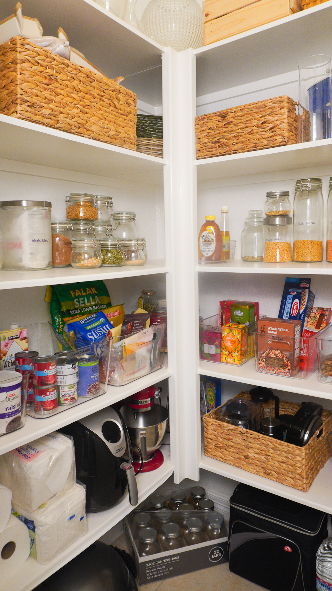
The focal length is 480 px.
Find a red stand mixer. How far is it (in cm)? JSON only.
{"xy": [145, 428], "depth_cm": 178.2}
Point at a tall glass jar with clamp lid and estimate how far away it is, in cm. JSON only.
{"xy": [308, 220], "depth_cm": 168.8}
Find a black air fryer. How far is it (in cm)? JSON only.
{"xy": [104, 458], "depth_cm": 152.0}
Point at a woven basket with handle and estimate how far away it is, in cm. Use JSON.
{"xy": [247, 127], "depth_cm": 160.4}
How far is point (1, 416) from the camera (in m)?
1.284
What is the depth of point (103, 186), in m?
1.916
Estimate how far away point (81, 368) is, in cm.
149.9
